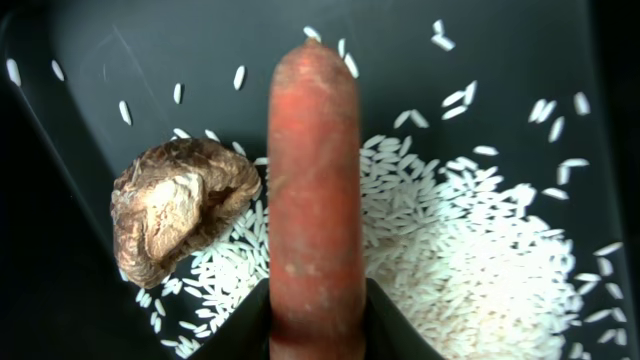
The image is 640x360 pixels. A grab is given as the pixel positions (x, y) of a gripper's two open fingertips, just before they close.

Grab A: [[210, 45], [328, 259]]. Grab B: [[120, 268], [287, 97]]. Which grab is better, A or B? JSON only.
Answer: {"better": "B", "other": "slips"}

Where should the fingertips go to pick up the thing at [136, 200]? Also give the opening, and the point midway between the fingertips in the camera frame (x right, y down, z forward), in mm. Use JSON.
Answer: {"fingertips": [[143, 112], [246, 258]], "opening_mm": 54, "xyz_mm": [-38, 2, 99]}

